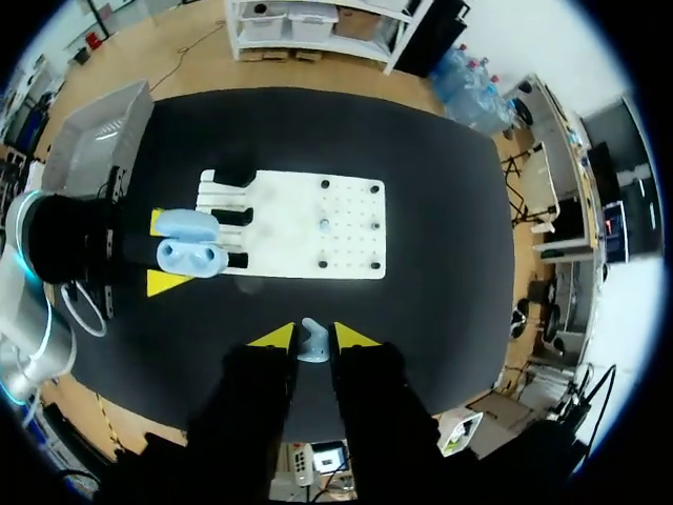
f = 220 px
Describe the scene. A fisheye view looks down on a black table holding a white board with pegs and small holes, with dark gripper fingers with yellow tips at the bottom around a small pale blue object. On the left, a robot arm with a glowing blue ring reaches over the table near a pair of light blue rounded pieces. Around the table are a wooden-toned floor, shelves with bins, plastic bottles and desks with equipment.
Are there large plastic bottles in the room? Yes, several large bluish plastic bottles stand on the floor at the upper right.
What's the camera depth reading for pixel (468, 142) in inches? 15.9 inches
